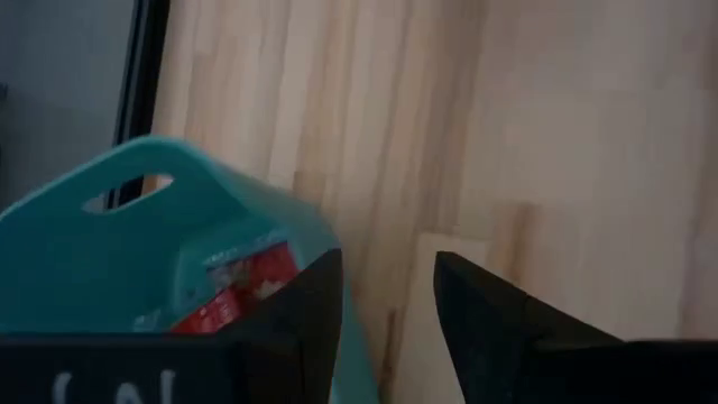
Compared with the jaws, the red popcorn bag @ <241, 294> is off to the left.
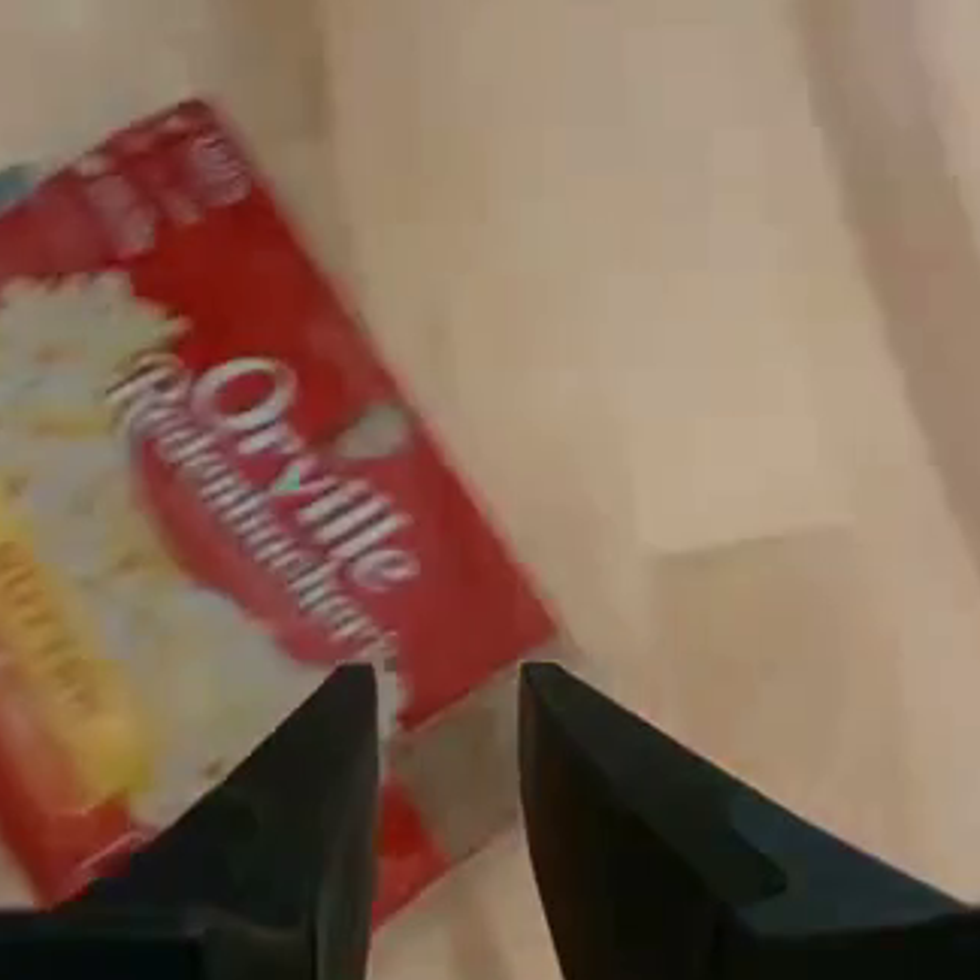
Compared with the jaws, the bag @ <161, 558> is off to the left.
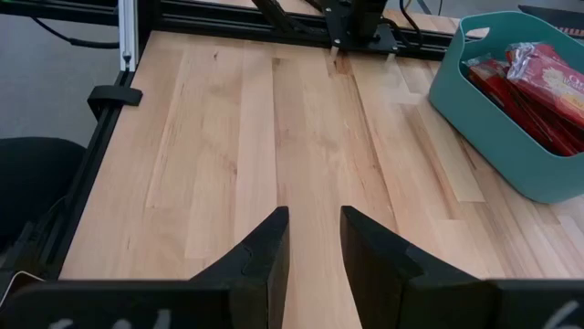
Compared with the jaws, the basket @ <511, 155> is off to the right.
